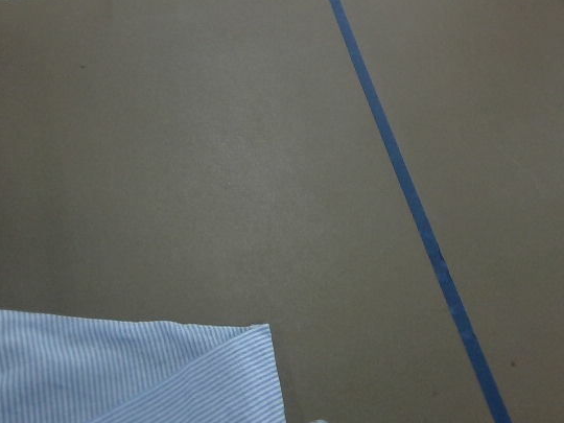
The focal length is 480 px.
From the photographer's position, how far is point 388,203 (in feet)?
1.09

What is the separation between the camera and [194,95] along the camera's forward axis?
35.5cm

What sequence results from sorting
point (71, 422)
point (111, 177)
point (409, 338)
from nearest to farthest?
1. point (71, 422)
2. point (409, 338)
3. point (111, 177)

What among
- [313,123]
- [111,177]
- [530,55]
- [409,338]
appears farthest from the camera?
[530,55]

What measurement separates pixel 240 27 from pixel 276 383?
0.921ft

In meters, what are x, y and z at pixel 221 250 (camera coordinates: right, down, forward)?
(-0.037, 0.024, 0.299)

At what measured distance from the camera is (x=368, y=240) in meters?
0.32

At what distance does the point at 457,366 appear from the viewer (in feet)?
0.94

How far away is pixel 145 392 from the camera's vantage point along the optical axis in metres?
0.25

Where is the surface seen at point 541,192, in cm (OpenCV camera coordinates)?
(19.2, -1.4, 35.8)

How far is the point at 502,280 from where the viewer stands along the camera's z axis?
0.32 meters

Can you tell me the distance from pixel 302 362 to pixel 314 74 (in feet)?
0.73

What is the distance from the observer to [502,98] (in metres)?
0.40

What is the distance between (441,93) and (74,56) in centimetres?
28.8

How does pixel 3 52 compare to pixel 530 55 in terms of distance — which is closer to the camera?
pixel 3 52

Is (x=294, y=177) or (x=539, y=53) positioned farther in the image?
(x=539, y=53)

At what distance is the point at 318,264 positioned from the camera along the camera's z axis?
0.30 m

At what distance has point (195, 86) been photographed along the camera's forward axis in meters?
0.36

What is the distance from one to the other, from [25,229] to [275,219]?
0.15m

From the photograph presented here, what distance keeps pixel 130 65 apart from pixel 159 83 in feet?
0.09

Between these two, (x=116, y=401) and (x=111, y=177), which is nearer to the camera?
(x=116, y=401)

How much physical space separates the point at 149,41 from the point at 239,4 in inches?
3.46

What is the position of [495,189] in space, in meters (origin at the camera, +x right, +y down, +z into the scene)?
(0.156, -0.016, 0.353)
